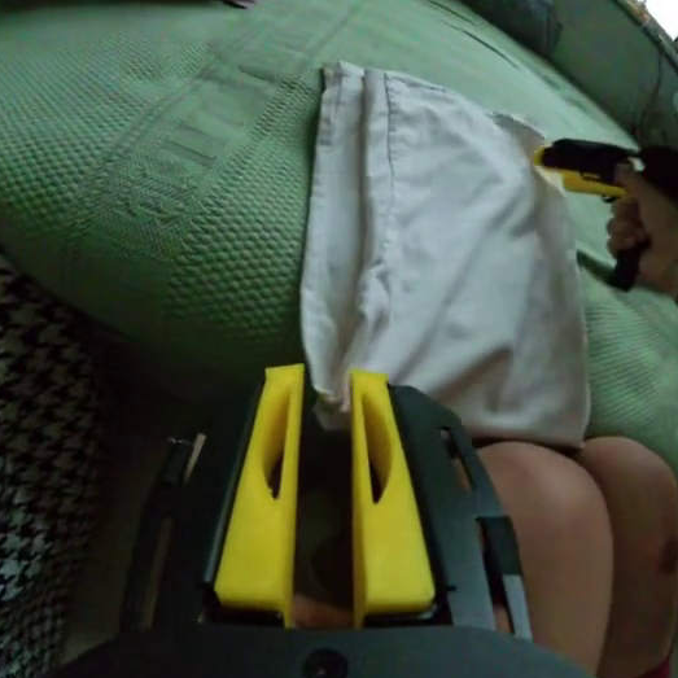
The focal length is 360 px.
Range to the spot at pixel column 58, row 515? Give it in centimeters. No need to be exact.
34 cm

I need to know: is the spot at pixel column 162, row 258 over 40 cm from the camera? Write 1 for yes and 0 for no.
0

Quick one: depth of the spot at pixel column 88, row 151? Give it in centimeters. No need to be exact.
22 cm

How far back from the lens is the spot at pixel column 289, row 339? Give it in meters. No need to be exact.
0.26 m

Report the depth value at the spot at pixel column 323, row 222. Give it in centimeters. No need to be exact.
27 cm

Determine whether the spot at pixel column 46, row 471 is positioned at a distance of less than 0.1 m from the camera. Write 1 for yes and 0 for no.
0

